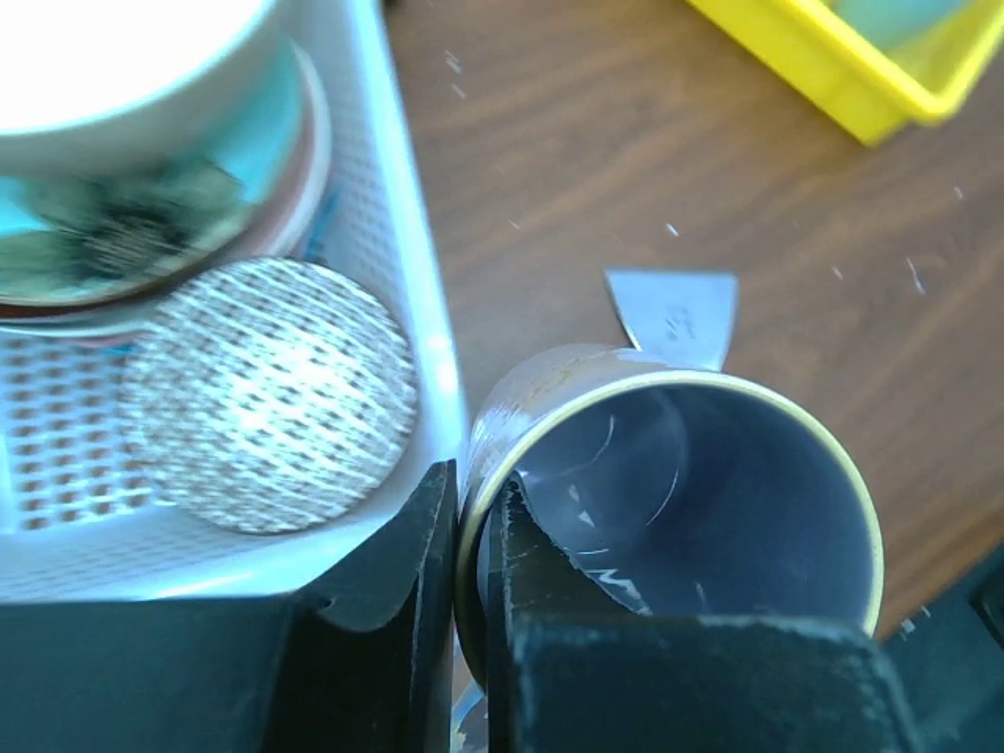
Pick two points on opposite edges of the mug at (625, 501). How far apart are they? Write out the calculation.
Actual size ≈ 7.9 cm
Opposite edges: (459, 524), (857, 470)
Apparent size = √((857 − 459)² + (524 − 470)²) = 402 px
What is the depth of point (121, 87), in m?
0.180
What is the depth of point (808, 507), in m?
0.136
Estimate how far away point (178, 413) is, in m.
0.251
